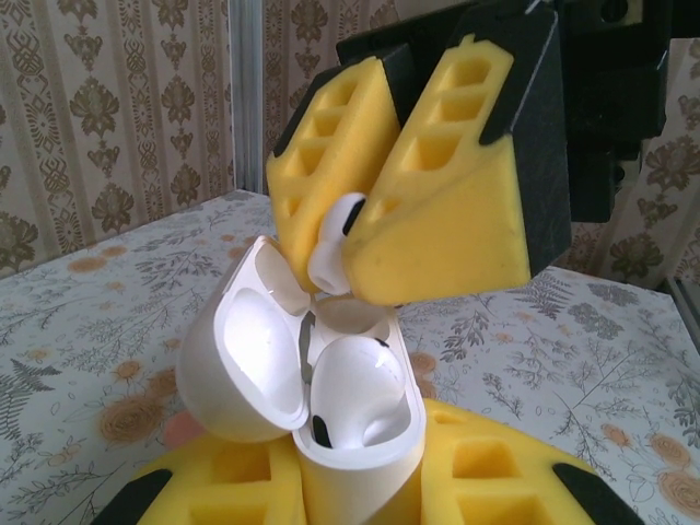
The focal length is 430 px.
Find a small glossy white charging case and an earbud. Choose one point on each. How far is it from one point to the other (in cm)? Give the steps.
Small glossy white charging case: at (242, 387), depth ~ 5.4 cm
Earbud: at (358, 383), depth ~ 6.3 cm
Difference in the image plane ~ 1.5 cm
Depth difference = 6.3 - 5.4 = 0.9 cm
Total distance = sqrt(difference in the image plane**2 + depth difference**2) = sqrt(1.5**2 + 0.9**2) = 1.7 cm
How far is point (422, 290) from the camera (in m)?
0.089
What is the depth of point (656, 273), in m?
0.615
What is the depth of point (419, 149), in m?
0.091
